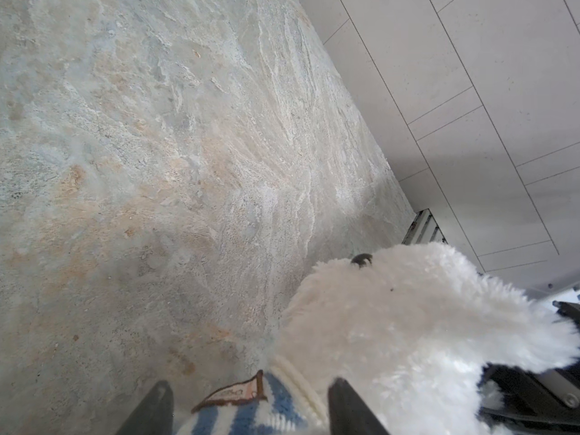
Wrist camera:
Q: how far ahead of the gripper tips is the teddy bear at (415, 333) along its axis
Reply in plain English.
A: Measured along the approach axis, the fingertips are short of the teddy bear at (415, 333) by 31 mm.
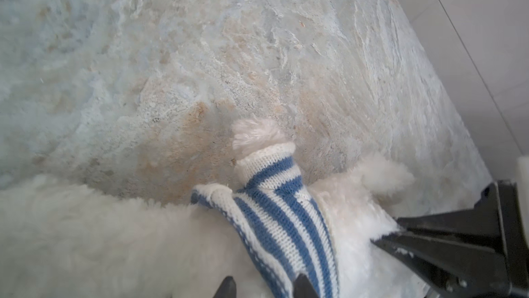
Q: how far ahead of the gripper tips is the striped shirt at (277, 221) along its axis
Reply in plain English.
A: Measured along the approach axis, the fingertips are short of the striped shirt at (277, 221) by 45 mm.
